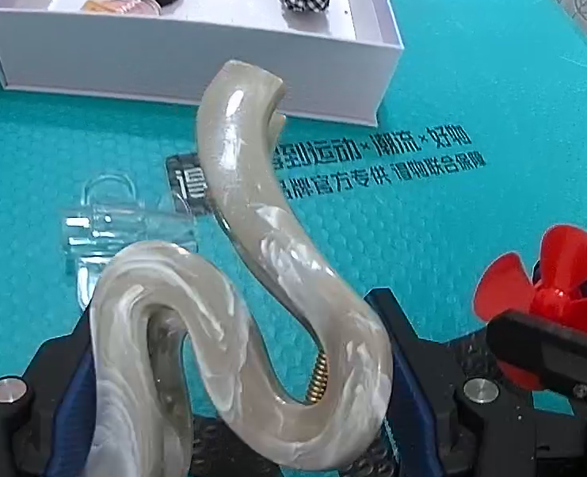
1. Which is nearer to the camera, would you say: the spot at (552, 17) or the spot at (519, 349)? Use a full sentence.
For the spot at (552, 17) versus the spot at (519, 349), closer to the camera is the spot at (519, 349).
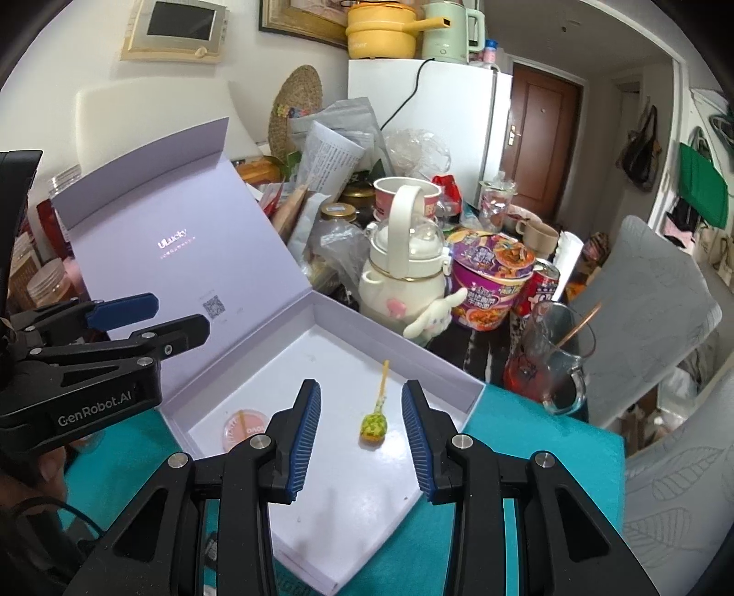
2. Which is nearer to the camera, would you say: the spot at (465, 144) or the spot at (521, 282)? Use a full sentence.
For the spot at (465, 144) versus the spot at (521, 282), closer to the camera is the spot at (521, 282).
